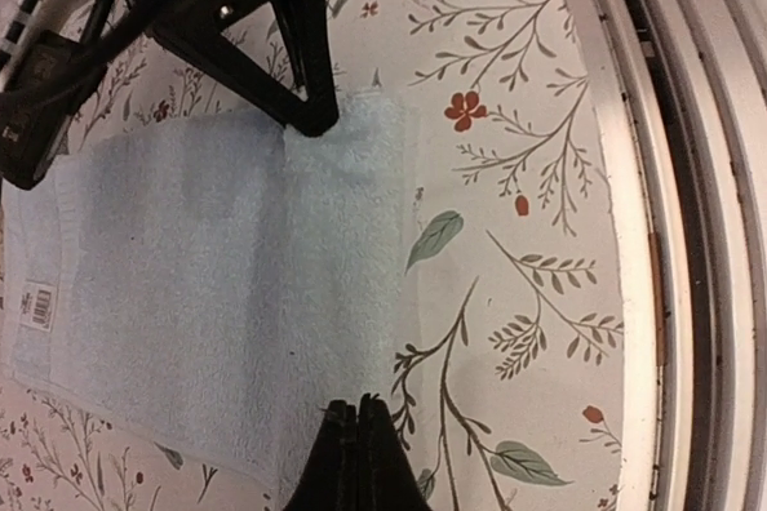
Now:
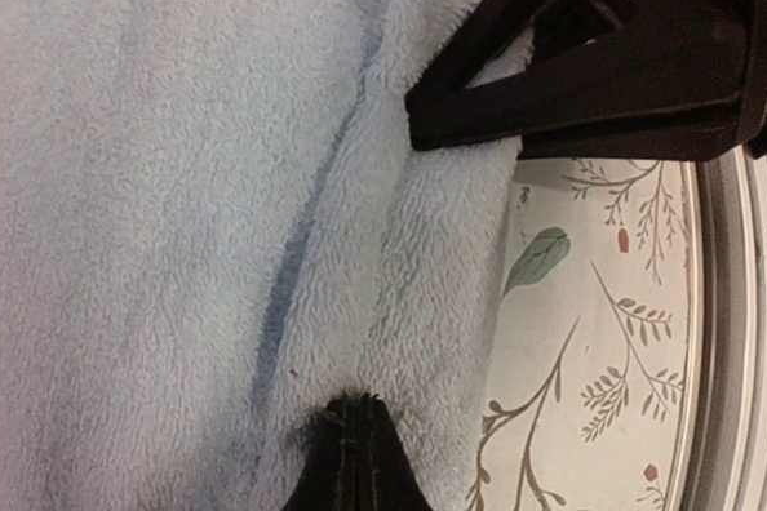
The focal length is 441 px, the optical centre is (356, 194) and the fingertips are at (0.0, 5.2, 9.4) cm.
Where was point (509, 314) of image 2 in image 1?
[413, 281]
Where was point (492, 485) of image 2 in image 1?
[418, 408]
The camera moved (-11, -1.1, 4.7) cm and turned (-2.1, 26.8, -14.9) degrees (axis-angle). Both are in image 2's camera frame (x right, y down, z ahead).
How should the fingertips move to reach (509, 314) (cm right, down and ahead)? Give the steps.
Match in image 1: (413, 281)
Lens distortion: small
Corrected for the turn = (413, 281) rotated by (2.1, -26.8, 14.9) degrees = (179, 253)
Disparity in x = 179 - 509 = -330 px
Pixels from centre = 179 - 356 = -177 px
Depth = (focal length × move right - pixels from centre × move ahead) / disparity = (441 × (-11) - (-177) × 4.7) / (-330) = (-4851 - (-831.9)) / (-330) = -4019.1 / (-330) = 12.2 cm
Right of the camera ≈ 4.5 cm
Down from the camera ≈ 3.5 cm
From the fingertips = (right, down, depth) - fingertips = (4.5, 3.5, 12.2) - (0.0, 5.2, 9.4) = (4.5, -1.7, 2.8) cm
Would the fingertips close on that exact spot? no
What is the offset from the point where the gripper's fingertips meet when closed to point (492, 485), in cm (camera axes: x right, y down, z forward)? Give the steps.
Match in image 1: (418, 408)
Lens distortion: too large to triangulate
Estimated depth ≈ 10.4 cm
Right of the camera ≈ 3.9 cm
Down from the camera ≈ 8.4 cm
From the fingertips = (right, down, depth) - fingertips = (3.9, 8.4, 10.4) - (0.0, 5.2, 9.4) = (3.9, 3.2, 1.0) cm
Would the fingertips close on that exact spot? no
